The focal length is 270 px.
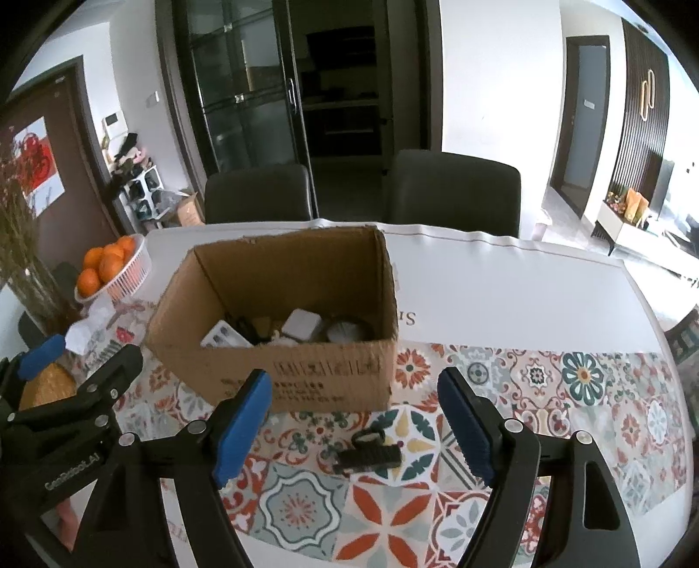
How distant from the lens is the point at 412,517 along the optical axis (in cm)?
20.3

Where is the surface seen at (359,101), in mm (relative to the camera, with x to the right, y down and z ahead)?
(60, -2090, 2256)

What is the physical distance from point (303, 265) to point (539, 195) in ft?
4.748

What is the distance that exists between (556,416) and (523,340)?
0.416 feet

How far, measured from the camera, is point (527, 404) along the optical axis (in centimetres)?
27.0

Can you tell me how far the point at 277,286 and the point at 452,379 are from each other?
28.1 centimetres

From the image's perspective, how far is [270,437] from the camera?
277 mm

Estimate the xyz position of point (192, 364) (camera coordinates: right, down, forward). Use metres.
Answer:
(-0.148, 0.058, 0.211)

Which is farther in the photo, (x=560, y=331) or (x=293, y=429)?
(x=560, y=331)

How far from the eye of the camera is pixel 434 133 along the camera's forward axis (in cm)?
104.4

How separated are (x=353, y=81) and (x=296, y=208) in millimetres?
2525

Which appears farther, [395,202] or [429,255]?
[395,202]

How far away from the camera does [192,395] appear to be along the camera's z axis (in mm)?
316

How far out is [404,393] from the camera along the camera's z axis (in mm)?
306

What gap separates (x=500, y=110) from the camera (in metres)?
0.877

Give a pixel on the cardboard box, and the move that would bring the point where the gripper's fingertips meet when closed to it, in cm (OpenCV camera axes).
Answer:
(279,367), offset (-5.9, 1.6, 7.3)

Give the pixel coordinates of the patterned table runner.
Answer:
(581,385)

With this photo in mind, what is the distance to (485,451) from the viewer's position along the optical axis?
66 millimetres

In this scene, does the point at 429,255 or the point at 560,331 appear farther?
the point at 429,255
